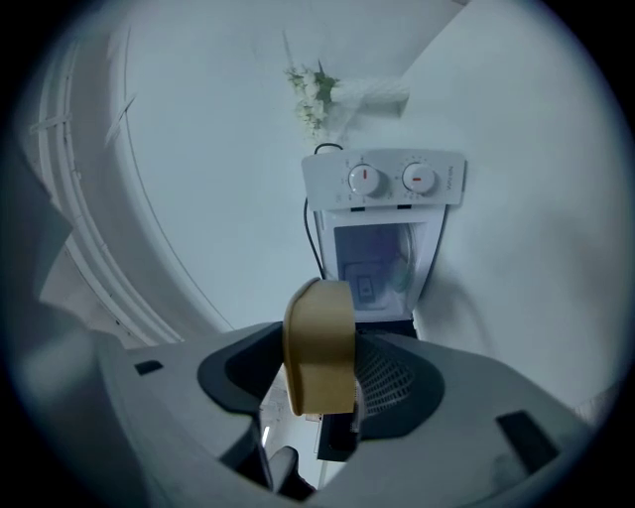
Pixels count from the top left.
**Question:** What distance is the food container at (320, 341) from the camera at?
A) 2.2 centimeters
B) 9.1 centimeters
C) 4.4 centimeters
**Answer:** B

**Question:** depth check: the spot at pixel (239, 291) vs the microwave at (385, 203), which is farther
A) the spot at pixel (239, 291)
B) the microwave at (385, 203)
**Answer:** A

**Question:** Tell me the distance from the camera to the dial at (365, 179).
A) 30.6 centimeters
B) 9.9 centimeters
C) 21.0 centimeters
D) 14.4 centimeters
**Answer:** C

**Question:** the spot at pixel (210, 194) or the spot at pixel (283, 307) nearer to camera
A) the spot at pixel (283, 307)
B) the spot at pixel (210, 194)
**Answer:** B

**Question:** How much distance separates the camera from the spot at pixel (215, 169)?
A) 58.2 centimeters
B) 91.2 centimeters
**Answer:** A

